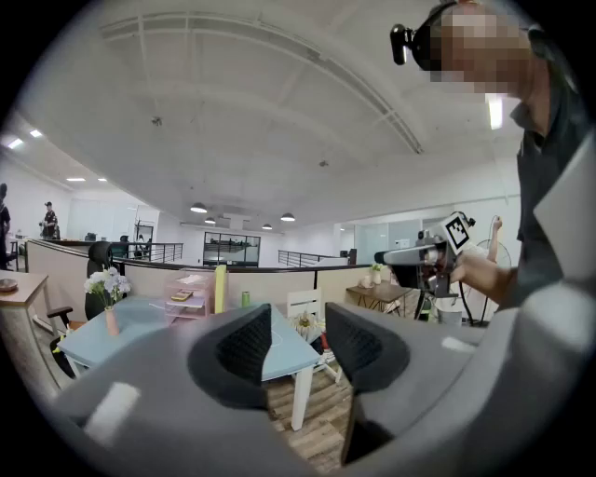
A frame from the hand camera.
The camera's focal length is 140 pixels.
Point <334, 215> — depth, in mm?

4554

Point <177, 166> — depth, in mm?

3148

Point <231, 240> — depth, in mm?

6914

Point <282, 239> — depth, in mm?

7877

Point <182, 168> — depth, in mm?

3275

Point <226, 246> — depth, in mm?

6810

